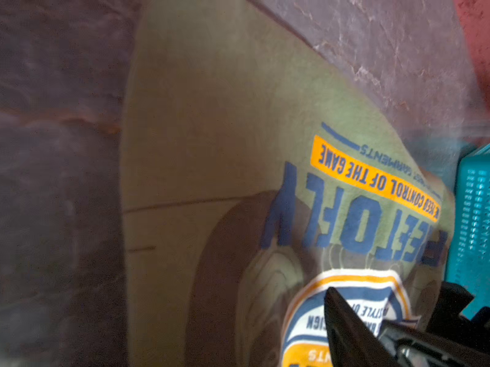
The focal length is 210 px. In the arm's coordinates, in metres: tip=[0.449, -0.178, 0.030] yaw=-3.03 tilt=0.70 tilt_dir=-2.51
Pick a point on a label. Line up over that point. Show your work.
Label: at (306, 340)
Going straight down, the gripper lands at: (237, 278)
Error right in the picture ~ 0.027 m
Error up in the picture ~ -0.032 m
Picture right, in the arm's axes = (cos(yaw), sin(yaw)) = (cos(-3.03), sin(-3.03)) = (-0.994, -0.111)
Picture up, in the arm's axes = (-sin(yaw), cos(yaw)) = (0.111, -0.994)
Move = error right * picture right + error up * picture up = 0.027 * (-0.994, -0.111) + (-0.032) * (0.111, -0.994) = (-0.030, 0.029) m
Target = tip + move = (0.449, -0.178) + (-0.030, 0.029) = (0.419, -0.149) m
Distance to move = sqrt((-0.030)**2 + 0.029**2) = 0.042 m
Lined up to begin with (within 0.02 m)? 0.042 >= 0.02, so no
